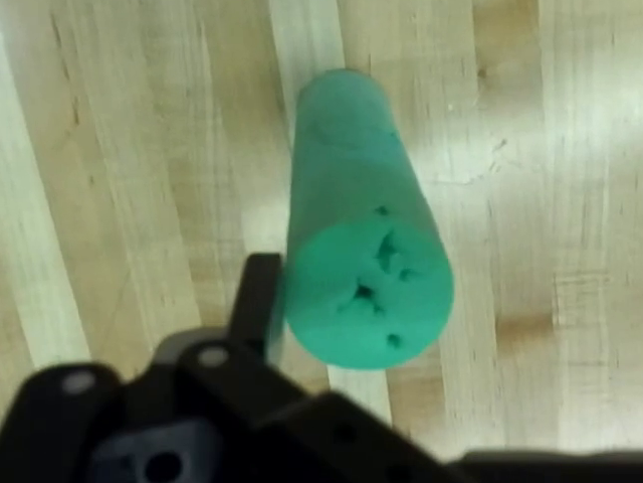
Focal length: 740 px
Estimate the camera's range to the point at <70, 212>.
32.2 cm

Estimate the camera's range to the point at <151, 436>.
11.2 cm

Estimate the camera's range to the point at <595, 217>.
31.9 cm

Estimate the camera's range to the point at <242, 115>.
30.4 cm

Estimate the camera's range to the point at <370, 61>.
29.5 cm

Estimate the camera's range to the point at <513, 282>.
33.2 cm

